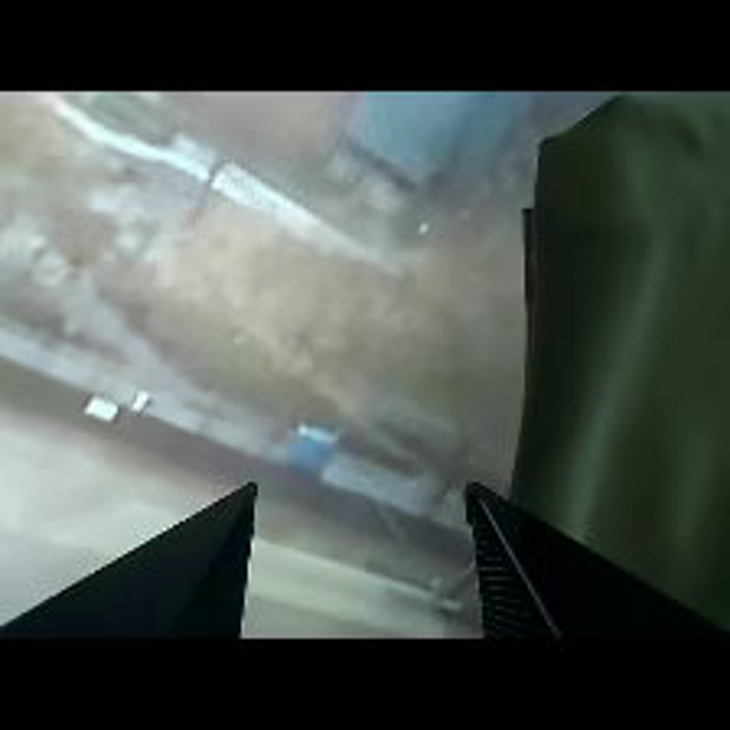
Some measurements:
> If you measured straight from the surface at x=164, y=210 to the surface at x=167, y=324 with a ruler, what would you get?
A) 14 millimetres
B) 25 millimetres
B
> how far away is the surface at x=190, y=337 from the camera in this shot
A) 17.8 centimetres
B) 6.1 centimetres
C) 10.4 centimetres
A
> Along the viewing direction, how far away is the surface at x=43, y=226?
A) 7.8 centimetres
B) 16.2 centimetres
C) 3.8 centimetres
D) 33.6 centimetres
B
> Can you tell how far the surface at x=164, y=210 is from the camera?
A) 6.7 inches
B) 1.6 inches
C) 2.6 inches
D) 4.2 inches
A
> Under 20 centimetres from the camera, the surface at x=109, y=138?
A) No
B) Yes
B
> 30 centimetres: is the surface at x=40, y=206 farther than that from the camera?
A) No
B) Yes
A
